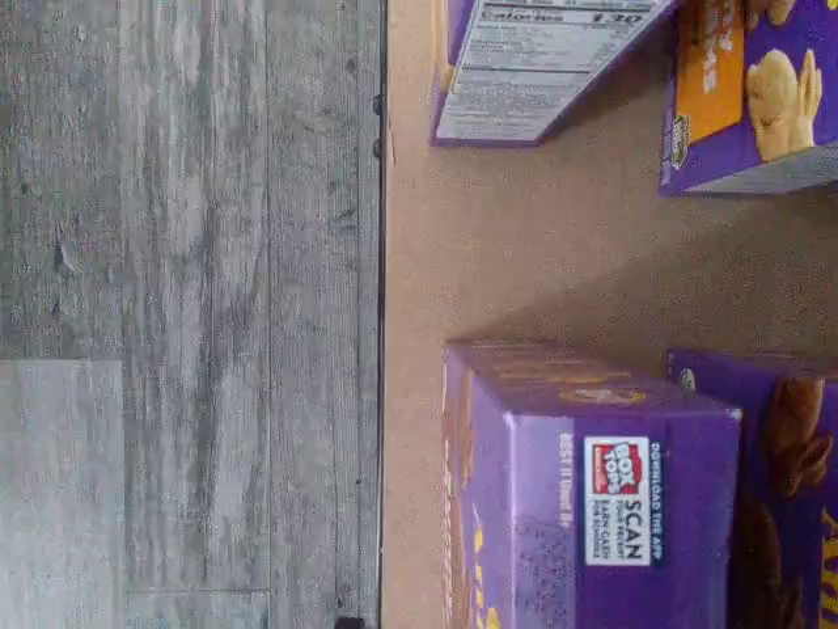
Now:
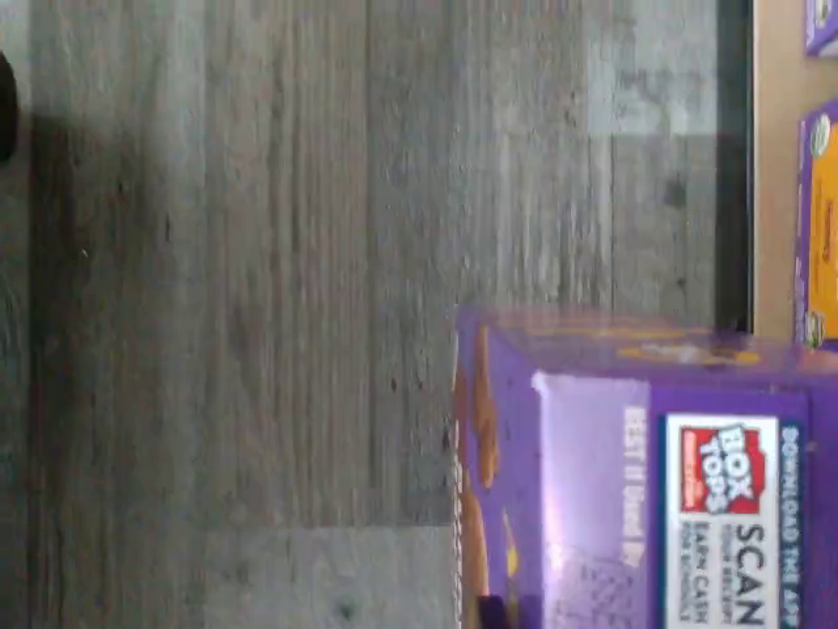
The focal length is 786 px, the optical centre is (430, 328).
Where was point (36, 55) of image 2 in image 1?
out of view
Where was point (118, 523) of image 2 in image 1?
out of view
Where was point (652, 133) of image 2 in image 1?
out of view
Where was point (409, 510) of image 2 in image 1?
[14, 341]
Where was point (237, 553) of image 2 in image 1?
out of view
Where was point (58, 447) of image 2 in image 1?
out of view
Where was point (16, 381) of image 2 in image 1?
out of view
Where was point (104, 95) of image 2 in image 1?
out of view
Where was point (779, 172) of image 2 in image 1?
out of view
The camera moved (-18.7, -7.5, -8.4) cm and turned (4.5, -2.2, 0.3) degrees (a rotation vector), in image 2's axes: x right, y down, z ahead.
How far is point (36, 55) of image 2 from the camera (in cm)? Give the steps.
Same point in image 1: out of view, so can't triangulate
Depth ≈ 50.6 cm
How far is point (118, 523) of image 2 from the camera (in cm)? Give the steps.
Same point in image 1: out of view, so can't triangulate
Depth ≈ 50.2 cm
